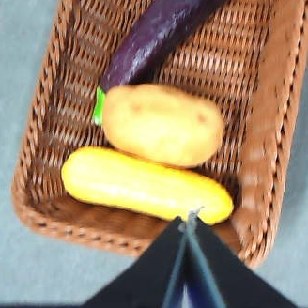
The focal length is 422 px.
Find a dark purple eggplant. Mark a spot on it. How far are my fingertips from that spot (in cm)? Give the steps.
Where the fingertips would meet: pixel (192, 225), depth ≈ 13.4 cm
Dark purple eggplant: pixel (171, 16), depth ≈ 33.1 cm
Forward = object depth − fingertip depth = 33.1 − 13.4 = 19.7 cm
Right of the fingertips ≈ -1.6 cm
Down from the fingertips ≈ -12.5 cm
Straight-line distance = √(forward² + right² + down²) = √(19.7² + (-1.6)² + (-12.5)²) = 23.4 cm
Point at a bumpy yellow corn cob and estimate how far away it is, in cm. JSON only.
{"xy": [146, 186], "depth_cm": 30.6}
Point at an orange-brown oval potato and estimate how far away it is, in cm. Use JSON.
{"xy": [163, 124], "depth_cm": 29.4}
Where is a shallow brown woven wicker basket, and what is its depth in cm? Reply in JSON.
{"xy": [176, 79], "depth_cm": 36.2}
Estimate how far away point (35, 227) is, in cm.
30.1
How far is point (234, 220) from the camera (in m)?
0.322
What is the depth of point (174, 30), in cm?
33.3
